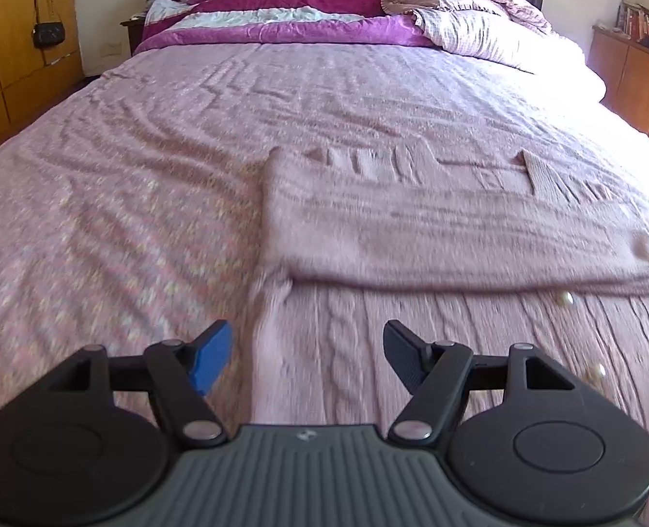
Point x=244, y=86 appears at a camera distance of 0.62 meters.
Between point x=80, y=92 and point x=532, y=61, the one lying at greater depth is point x=532, y=61.
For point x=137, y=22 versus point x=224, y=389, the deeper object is point x=137, y=22.
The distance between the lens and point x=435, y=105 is 0.56 meters.
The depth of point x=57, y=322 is 0.20 meters.
